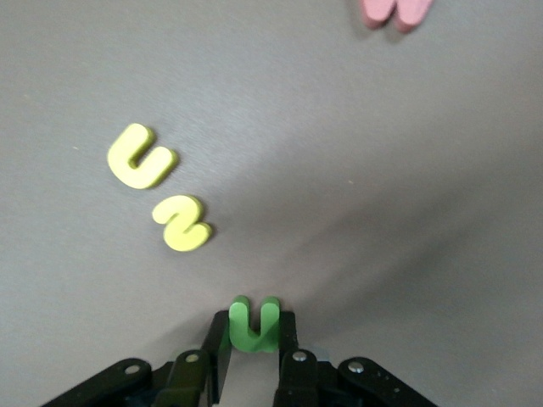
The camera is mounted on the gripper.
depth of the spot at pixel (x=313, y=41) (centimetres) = 14.3
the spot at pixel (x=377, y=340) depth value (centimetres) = 15.5
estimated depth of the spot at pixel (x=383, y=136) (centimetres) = 14.6
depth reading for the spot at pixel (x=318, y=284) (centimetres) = 15.2
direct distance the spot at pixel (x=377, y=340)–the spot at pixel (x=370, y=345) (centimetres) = 0.4
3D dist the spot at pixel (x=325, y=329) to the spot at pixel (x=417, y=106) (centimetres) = 11.0
